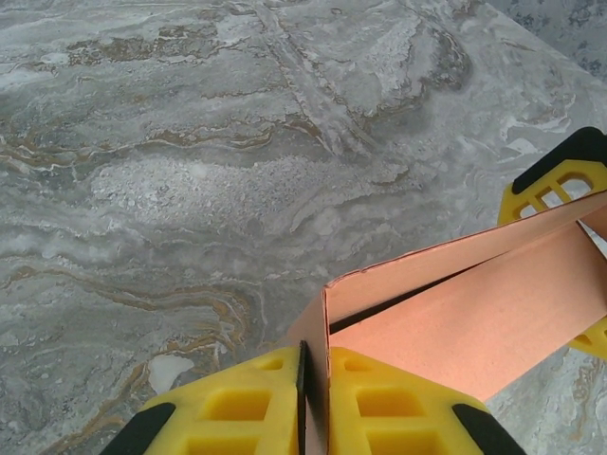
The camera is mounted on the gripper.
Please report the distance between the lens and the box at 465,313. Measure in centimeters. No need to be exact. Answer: It's about 12 cm away.
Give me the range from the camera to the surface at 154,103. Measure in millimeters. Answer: I'd say 267 mm.
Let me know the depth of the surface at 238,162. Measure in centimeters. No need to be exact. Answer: I'd say 26 cm.
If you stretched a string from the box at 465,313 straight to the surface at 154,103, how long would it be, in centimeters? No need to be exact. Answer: Close to 25 cm.
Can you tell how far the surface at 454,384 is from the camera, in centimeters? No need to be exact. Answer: The depth is 12 cm.
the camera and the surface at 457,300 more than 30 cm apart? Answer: no
